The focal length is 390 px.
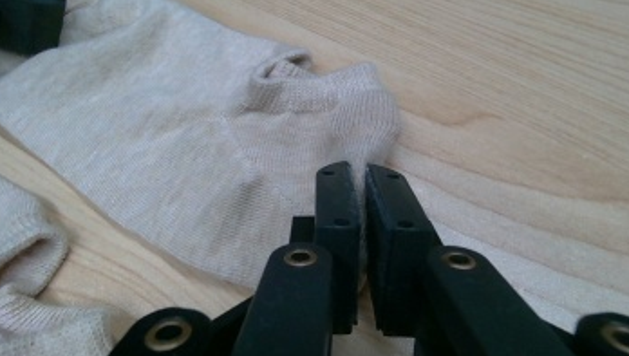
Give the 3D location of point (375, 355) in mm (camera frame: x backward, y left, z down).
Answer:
(-94, -15, 43)

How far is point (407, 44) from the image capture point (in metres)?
0.151

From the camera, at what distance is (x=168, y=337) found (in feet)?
0.199

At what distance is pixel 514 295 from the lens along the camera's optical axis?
59mm

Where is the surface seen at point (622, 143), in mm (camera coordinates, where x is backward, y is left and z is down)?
(-121, -98, -11)

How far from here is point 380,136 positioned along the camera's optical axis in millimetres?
105

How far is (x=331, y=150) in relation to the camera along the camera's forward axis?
106 millimetres

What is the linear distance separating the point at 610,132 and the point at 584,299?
5.9 cm

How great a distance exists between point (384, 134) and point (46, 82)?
0.370 feet

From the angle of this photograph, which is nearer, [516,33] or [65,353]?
[65,353]

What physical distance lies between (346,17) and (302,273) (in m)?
0.127

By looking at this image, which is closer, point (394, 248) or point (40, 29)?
point (394, 248)

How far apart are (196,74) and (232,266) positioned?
7.3cm

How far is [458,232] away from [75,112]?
123 mm

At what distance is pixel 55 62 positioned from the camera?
0.136 meters

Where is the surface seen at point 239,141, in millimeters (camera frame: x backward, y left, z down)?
(-111, 21, -10)

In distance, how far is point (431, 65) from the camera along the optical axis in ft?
0.473

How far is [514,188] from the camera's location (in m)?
0.115

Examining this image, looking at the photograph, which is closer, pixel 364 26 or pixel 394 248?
pixel 394 248

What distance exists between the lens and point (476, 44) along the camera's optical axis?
14.9cm

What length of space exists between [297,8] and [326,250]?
0.128 meters

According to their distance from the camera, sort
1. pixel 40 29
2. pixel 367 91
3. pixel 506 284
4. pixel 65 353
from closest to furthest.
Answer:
pixel 506 284 → pixel 65 353 → pixel 367 91 → pixel 40 29

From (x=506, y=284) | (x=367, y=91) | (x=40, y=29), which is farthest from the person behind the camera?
(x=40, y=29)
